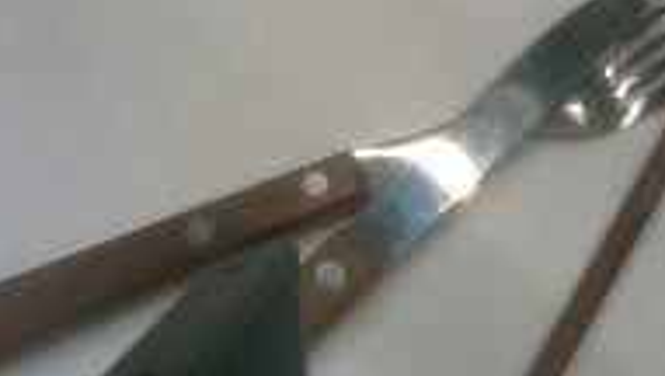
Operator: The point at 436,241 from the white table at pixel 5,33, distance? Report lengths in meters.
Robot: 0.124 m.
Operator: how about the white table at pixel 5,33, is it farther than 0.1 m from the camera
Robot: Yes.
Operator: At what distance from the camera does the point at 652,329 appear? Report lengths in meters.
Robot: 0.158 m.
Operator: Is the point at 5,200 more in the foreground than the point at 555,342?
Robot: No.
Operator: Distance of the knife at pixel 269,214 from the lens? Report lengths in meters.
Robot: 0.171 m.
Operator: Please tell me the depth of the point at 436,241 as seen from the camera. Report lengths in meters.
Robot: 0.174 m.
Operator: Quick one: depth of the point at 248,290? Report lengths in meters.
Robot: 0.088 m.
